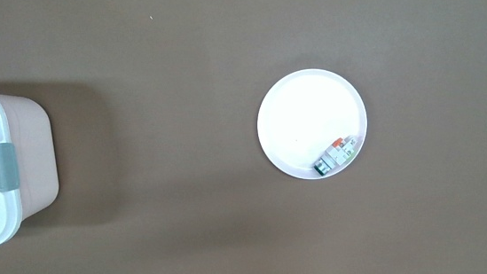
Give the depth of the white plate located at (312,108) relative to the camera. 58.9 cm
is the white plate located at (312,108) over 10 cm wide Yes
